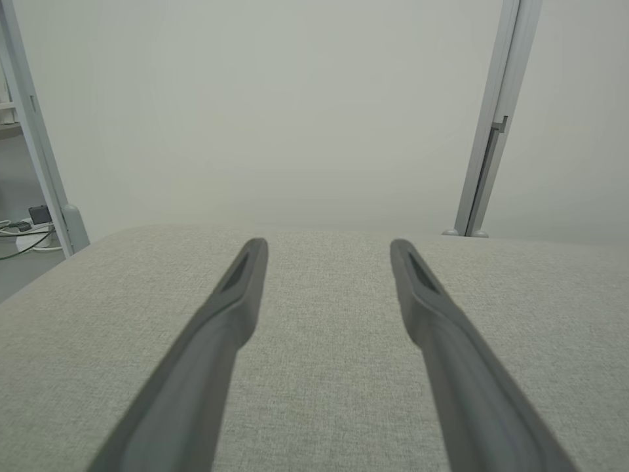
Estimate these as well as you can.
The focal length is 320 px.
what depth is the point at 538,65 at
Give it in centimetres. I'd say 57.3 cm.
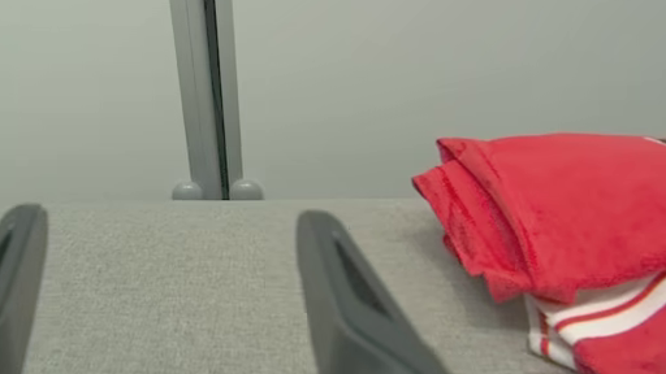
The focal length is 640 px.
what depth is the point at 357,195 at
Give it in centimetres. I'd say 78.7 cm.
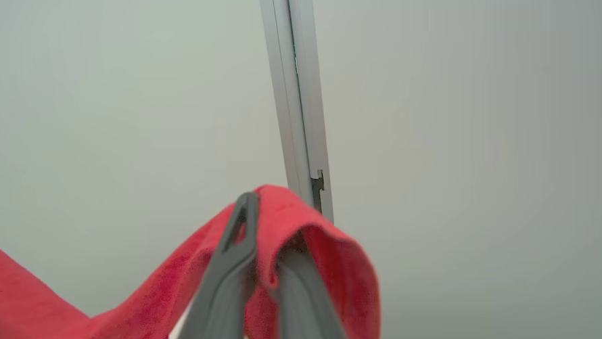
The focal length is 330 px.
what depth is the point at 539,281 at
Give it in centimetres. I'd say 52.1 cm.
